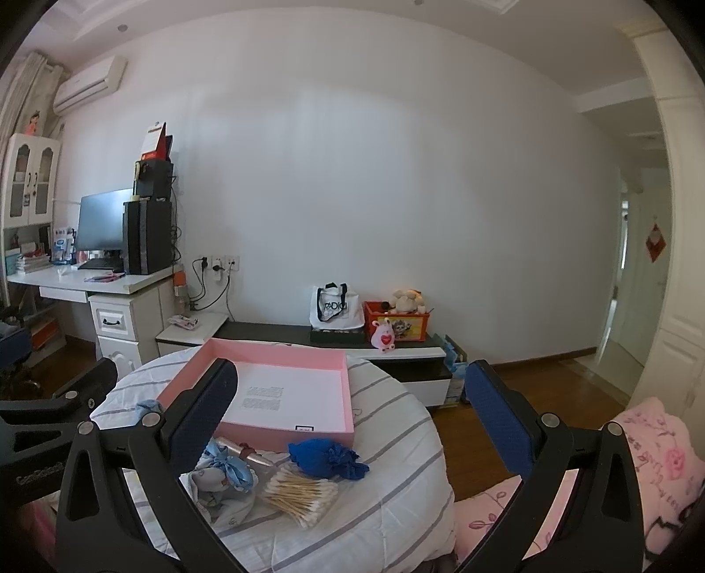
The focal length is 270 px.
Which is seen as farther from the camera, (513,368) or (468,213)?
(513,368)

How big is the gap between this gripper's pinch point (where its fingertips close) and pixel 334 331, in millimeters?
1288

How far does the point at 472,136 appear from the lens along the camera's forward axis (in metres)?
1.381

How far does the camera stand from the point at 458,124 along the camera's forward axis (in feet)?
4.462

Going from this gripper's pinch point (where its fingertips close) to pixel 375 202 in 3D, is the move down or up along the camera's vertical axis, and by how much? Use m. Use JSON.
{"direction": "up", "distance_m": 0.483}

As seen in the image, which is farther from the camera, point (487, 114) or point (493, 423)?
point (487, 114)

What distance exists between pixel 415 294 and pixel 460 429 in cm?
79.5

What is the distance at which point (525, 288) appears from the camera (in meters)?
1.635

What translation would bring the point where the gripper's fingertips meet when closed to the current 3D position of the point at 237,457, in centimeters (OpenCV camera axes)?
(-11.6, 14.2, 9.4)

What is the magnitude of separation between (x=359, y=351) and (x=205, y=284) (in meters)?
0.945

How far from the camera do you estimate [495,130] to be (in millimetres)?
1382

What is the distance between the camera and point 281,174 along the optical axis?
4.388 ft

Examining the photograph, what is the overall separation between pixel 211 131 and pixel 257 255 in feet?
2.619

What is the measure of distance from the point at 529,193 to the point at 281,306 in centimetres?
177.9

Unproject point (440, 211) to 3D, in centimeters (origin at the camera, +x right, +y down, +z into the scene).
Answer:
(52.8, -42.2, 146.1)

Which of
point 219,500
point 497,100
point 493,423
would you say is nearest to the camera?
point 493,423

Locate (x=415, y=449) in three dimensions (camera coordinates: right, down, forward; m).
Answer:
(0.091, 0.223, 0.313)

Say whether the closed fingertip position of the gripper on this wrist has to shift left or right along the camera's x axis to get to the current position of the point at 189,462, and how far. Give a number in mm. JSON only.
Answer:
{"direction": "left", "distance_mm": 49}

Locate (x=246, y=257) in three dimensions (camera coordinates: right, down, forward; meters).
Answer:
(-0.559, -0.152, 1.410)

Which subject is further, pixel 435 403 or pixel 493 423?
pixel 435 403

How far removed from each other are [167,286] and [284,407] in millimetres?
1209

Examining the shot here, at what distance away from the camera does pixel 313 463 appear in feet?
0.810

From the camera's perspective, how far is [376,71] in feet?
4.113

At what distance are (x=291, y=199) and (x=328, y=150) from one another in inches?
13.27

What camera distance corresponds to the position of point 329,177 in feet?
4.481

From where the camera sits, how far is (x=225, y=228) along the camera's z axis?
1.366m

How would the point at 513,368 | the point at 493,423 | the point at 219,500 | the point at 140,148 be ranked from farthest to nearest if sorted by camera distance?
the point at 513,368 > the point at 140,148 > the point at 219,500 > the point at 493,423
